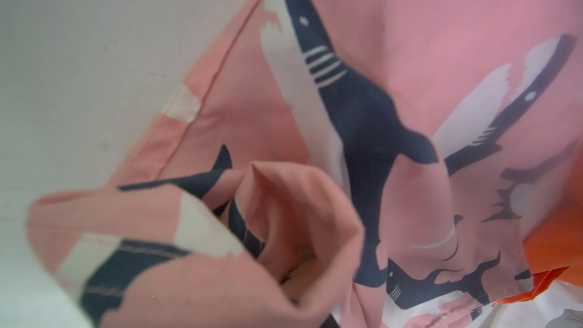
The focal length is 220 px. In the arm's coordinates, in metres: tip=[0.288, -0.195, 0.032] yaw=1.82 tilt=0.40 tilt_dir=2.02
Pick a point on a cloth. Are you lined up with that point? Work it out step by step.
Cloth: at (274, 148)
Going straight down, the gripper lands at: (252, 266)
Error right in the picture ≈ 0.009 m
Error up in the picture ≈ 0.061 m
Picture right, in the arm's axes = (cos(yaw), sin(yaw)) = (cos(1.82), sin(1.82)) = (-0.247, 0.969)
Picture up, in the arm's axes = (-sin(yaw), cos(yaw)) = (-0.969, -0.247)
Move = error right × picture right + error up × picture up = 0.009 × (-0.247, 0.969) + 0.061 × (-0.969, -0.247) = (-0.061, -0.006) m
Target = tip + move = (0.288, -0.195) + (-0.061, -0.006) = (0.227, -0.201) m
Distance to move = √((-0.061)² + (-0.006)²) = 0.061 m
Lined up (within 0.02 m)? 0.061 ≥ 0.02, so no
